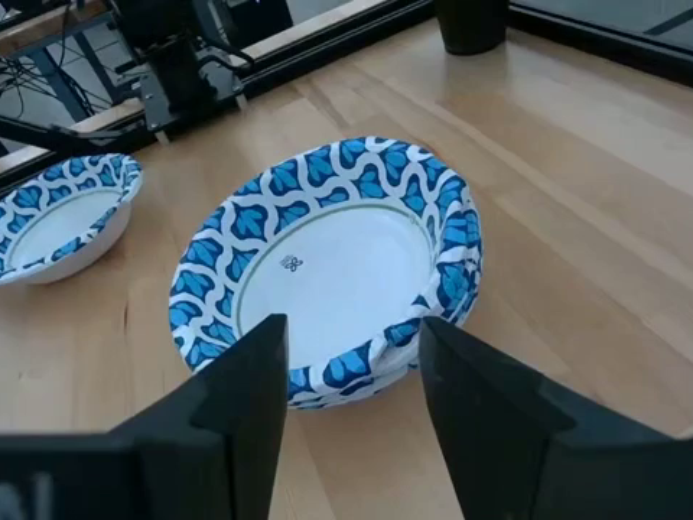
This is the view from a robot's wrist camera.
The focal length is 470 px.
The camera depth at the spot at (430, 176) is 27.6cm.
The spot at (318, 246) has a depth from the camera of 33.4cm.
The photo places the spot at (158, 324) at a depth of 34.5cm.
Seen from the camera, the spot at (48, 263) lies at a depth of 37.0cm.
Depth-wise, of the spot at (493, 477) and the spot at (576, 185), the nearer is the spot at (493, 477).
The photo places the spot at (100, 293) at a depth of 38.9cm.
